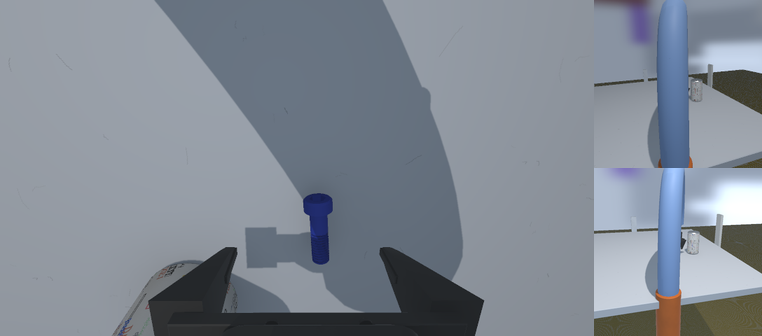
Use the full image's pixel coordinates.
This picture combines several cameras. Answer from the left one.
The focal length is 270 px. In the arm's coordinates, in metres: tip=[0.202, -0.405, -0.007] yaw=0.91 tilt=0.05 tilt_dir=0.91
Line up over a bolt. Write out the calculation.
Bolt: at (319, 225)
Where the gripper would land: (304, 226)
Gap right in the image ≈ 0.008 m
Gap up in the image ≈ 0.010 m
Image right, in the arm's axes = (cos(yaw), sin(yaw)) = (cos(0.91), sin(0.91)) = (0.614, 0.790)
Image up, in the arm's axes = (-sin(yaw), cos(yaw)) = (-0.790, 0.614)
Move = gap right × image right + gap up × image up = 0.008 × (0.614, 0.790) + 0.010 × (-0.790, 0.614) = (-0.003, 0.012) m
Goal = tip + move = (0.202, -0.405) + (-0.003, 0.012) = (0.199, -0.393) m
Length of the move = √((-0.003)² + 0.012²) = 0.012 m
Lined up to begin with (within 0.02 m)? 0.012 < 0.02, so yes
